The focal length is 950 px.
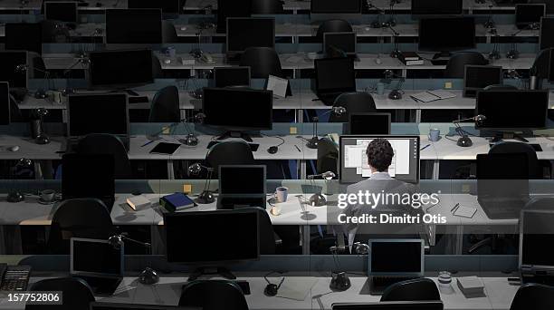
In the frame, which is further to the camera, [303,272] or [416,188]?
[416,188]

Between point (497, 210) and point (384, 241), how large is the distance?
1.49 metres

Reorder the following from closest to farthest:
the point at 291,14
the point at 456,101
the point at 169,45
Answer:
the point at 456,101
the point at 169,45
the point at 291,14

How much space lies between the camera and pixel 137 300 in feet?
19.1

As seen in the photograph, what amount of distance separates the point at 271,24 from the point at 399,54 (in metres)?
1.49

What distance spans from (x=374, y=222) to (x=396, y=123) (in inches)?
71.1

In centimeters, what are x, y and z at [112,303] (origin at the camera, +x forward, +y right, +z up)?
(501, -86, -78)

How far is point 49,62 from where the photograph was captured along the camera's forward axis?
421 inches

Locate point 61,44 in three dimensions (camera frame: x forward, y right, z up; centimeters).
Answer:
(1098, -249, 127)

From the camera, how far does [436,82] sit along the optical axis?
964 centimetres

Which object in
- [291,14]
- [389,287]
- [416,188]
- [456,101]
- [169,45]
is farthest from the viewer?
[291,14]

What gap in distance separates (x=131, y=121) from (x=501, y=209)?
157 inches

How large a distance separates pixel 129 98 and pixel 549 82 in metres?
4.31

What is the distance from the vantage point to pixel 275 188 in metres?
7.21

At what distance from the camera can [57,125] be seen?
8570 mm

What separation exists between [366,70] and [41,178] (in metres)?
4.26

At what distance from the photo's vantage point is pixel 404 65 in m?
10.5

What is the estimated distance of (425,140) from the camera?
27.5 feet

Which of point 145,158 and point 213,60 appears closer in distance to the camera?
point 145,158

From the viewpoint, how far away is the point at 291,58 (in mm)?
10781

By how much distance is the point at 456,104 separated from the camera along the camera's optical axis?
926 cm

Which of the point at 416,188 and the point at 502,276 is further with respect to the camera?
the point at 416,188

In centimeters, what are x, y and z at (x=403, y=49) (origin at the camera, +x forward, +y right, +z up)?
(1090, 145, 121)
